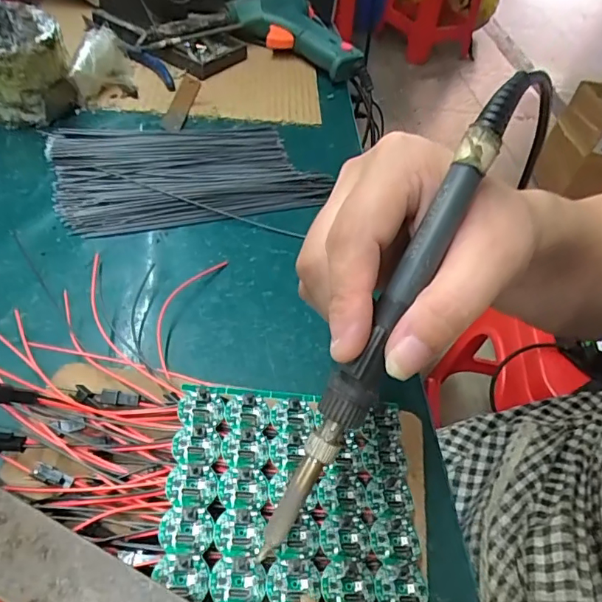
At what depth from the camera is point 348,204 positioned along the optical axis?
0.186 m

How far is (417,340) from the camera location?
17.7cm

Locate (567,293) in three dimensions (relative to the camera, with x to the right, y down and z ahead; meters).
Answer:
(0.153, -0.004, 0.294)

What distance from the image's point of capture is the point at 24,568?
0.169m

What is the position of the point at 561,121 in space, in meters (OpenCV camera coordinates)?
(0.918, -0.631, 1.846)

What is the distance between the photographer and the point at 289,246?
1.172 ft

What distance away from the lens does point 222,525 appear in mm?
201

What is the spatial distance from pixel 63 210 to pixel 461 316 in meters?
0.295

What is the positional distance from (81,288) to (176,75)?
0.292 metres

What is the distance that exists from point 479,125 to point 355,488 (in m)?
0.156

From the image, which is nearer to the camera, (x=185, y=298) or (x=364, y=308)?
(x=364, y=308)

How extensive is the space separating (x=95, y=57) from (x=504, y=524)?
0.492m

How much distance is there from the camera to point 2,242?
1.089 ft

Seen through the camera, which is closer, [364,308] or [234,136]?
[364,308]

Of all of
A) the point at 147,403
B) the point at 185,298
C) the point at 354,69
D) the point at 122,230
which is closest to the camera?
the point at 147,403

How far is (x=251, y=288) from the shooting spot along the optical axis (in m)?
0.325

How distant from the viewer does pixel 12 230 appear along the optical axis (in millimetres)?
341

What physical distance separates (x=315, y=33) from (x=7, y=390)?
1.586ft

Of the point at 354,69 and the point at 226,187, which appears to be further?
the point at 354,69

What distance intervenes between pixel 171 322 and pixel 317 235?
0.441 ft

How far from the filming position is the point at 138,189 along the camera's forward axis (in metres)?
0.372

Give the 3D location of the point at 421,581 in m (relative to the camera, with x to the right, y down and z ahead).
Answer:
(0.049, 0.115, 0.201)

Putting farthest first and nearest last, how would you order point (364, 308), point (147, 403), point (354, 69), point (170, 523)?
point (354, 69) → point (147, 403) → point (170, 523) → point (364, 308)
